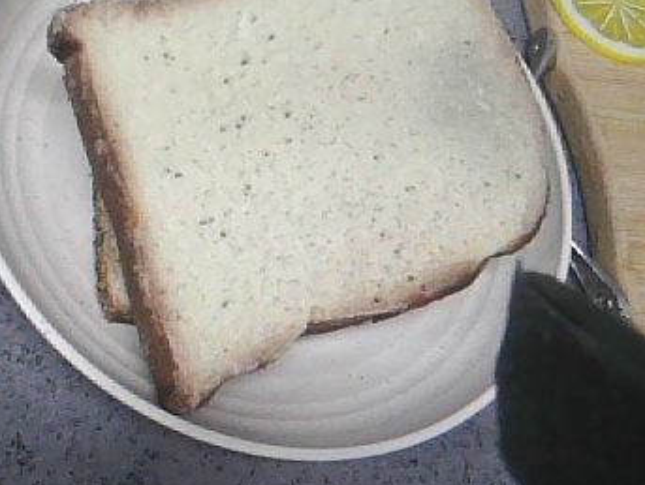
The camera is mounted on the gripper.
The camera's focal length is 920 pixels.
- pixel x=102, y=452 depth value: 252 millimetres
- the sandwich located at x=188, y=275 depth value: 238 millimetres
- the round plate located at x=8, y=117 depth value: 270 millimetres
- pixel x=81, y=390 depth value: 257 millimetres
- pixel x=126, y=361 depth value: 256 millimetres
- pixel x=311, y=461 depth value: 277 millimetres
